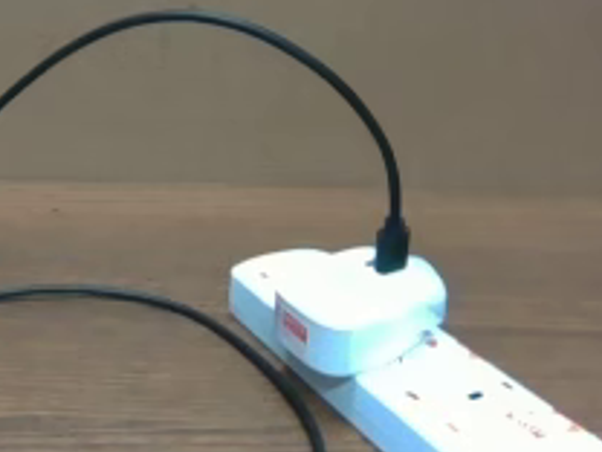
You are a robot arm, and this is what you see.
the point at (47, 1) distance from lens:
57.3cm
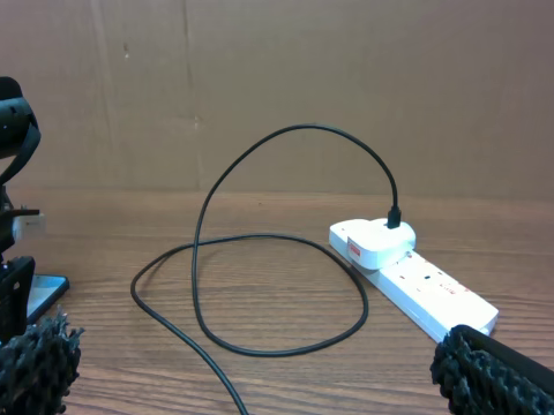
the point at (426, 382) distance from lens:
30.0cm
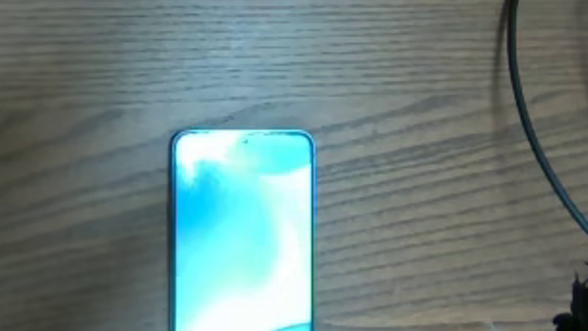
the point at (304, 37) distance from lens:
34.3cm
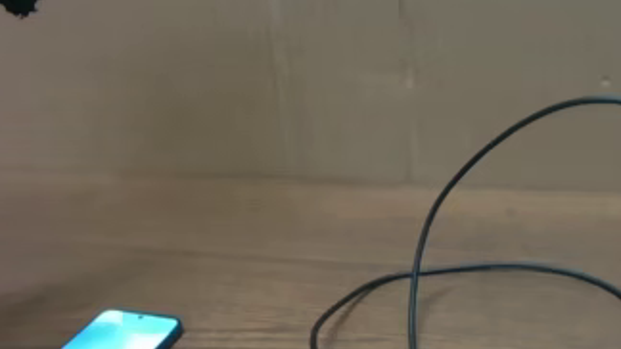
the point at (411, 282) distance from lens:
46.9cm
